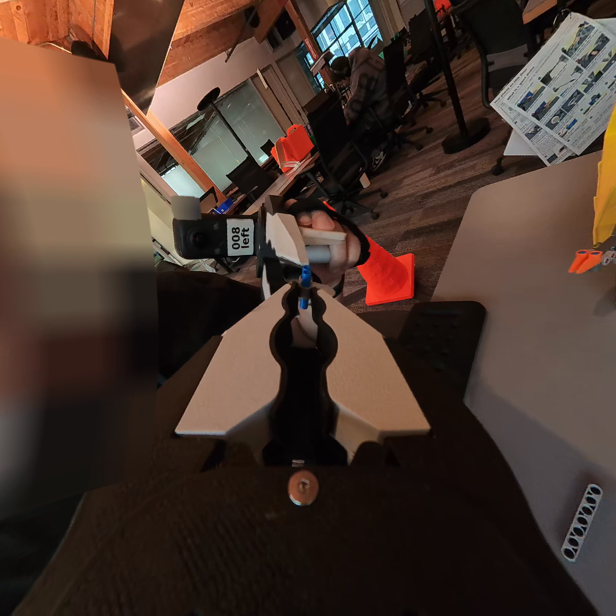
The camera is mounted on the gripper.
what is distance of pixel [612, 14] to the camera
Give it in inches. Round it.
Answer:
85
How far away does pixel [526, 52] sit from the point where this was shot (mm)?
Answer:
1263
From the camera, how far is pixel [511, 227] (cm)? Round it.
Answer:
42
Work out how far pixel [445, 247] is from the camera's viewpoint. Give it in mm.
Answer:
1563
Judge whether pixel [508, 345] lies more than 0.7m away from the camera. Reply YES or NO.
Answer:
NO
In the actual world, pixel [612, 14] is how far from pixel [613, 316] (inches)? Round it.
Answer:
151
